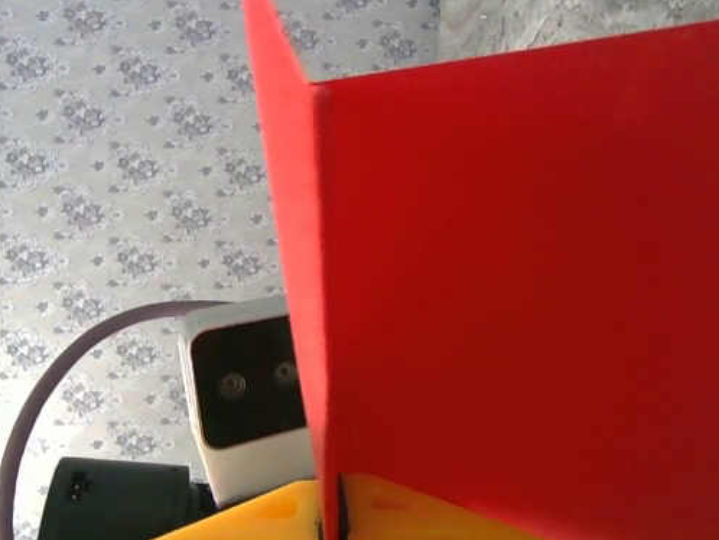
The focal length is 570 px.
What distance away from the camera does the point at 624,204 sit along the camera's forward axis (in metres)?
0.113

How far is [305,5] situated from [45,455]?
612 millimetres

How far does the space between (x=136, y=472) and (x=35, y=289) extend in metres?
0.459

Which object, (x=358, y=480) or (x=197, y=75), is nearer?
(x=358, y=480)

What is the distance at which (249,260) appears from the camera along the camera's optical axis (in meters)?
0.689

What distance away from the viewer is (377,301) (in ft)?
0.369

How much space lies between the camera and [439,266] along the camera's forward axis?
0.113m

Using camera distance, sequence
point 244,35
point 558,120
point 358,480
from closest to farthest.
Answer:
1. point 358,480
2. point 558,120
3. point 244,35

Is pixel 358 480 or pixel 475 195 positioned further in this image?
pixel 475 195

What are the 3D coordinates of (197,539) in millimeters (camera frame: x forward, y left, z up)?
(68, 20, -34)

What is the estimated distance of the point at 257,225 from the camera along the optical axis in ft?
2.269

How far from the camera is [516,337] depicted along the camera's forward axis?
0.115 m

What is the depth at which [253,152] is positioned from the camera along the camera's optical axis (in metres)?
0.690

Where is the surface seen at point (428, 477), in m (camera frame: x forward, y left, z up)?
(0.117, -0.014, -0.043)

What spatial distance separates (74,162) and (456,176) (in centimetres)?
64.5

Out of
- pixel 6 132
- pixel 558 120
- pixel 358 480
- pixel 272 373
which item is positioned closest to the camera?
pixel 358 480

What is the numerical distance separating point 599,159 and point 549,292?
2.7 centimetres

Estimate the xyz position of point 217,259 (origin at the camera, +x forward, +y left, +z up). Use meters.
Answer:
(0.680, 0.174, 0.013)

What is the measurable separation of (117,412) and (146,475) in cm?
43.7

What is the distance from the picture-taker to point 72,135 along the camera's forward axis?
0.641m

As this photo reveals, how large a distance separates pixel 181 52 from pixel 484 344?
2.187 feet

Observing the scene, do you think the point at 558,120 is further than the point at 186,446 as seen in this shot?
No

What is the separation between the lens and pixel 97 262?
2.104 feet
